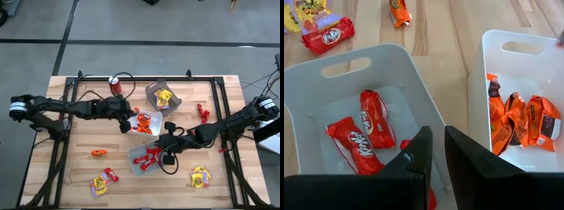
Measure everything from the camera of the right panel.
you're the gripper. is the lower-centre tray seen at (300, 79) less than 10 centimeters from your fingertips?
no
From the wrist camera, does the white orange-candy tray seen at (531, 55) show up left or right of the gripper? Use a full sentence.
Relative to the gripper, the white orange-candy tray seen at (531, 55) is on the right.
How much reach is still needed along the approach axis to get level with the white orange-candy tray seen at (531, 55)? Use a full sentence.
The fingertips would come level with the white orange-candy tray seen at (531, 55) after a forward move of 7.5 inches.
